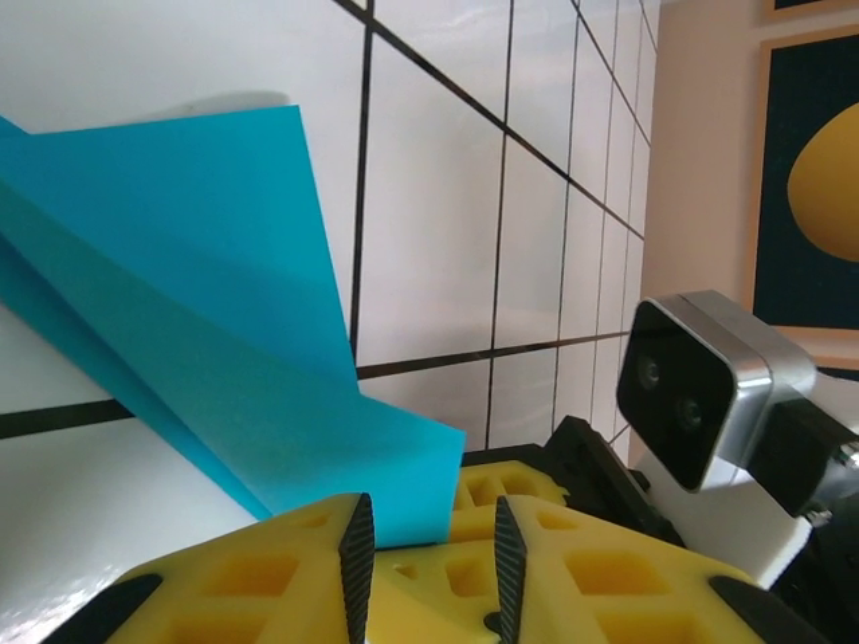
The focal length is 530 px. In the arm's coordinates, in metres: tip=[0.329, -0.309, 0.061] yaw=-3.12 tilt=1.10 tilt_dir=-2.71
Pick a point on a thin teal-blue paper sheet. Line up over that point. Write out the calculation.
Thin teal-blue paper sheet: pixel (171, 235)
Going straight down, the gripper lands at: (278, 478)
Offset right in the picture ≈ -0.013 m
Offset up in the picture ≈ 0.050 m
Picture right, in the arm's axes = (cos(yaw), sin(yaw)) = (cos(-3.12), sin(-3.12)) = (-1.000, -0.022)
Picture up, in the arm's axes = (-sin(yaw), cos(yaw)) = (0.022, -1.000)
Move = offset right × picture right + offset up × picture up = -0.013 × (-1.000, -0.022) + 0.050 × (0.022, -1.000) = (0.014, -0.050) m
Target = tip + move = (0.329, -0.309) + (0.014, -0.050) = (0.343, -0.359) m
Length of the move = √(0.014² + (-0.050)²) = 0.052 m
Lined up to begin with (within 0.02 m)? 0.052 ≥ 0.02, so no
